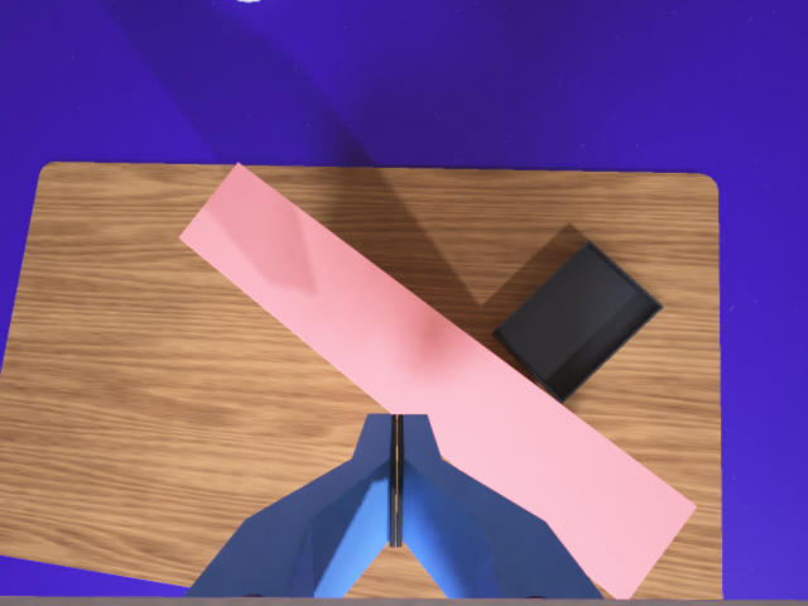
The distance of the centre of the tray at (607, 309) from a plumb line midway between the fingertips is 11 centimetres.
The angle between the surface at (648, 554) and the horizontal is 0°.
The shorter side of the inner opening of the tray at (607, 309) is 6 centimetres.
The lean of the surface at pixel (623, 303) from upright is 90°.
